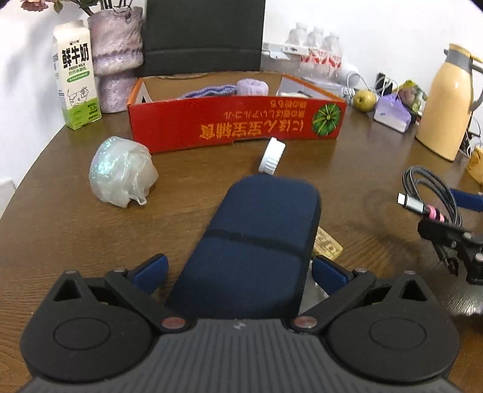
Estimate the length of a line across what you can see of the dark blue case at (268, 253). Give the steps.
Real size ≈ 7.0 cm
Endpoints: (200, 238), (309, 263)
Size in the image = sqrt((309 - 200)^2 + (263 - 238)^2) = 112 px
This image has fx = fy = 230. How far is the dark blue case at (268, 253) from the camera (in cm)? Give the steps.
Distance from the camera = focal length * real size / size in the image = 230 * 7.0 / 112 = 14.4 cm
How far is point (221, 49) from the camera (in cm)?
40.2
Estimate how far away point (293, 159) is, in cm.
28.5
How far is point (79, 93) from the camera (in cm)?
32.2
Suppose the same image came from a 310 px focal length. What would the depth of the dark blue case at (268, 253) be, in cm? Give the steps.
Distance from the camera = focal length * real size / size in the image = 310 * 7.0 / 112 = 19.4 cm
